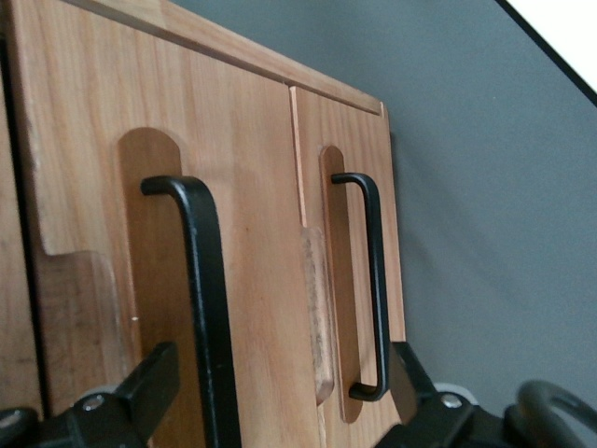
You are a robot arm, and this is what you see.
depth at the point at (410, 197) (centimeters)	37
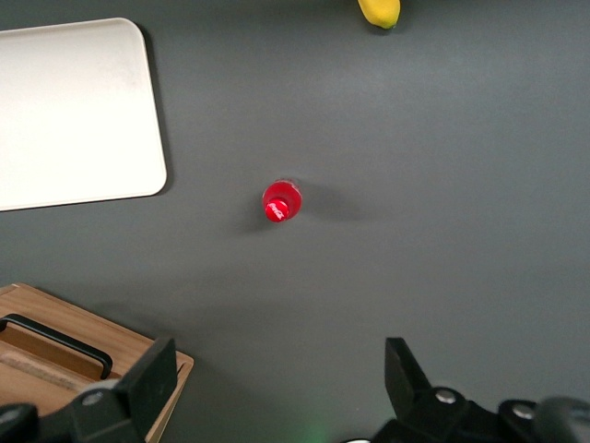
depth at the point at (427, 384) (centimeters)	11
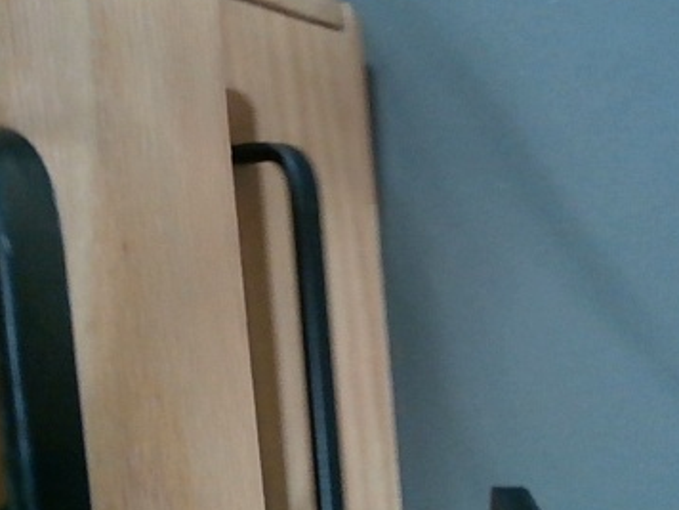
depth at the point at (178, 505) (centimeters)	19
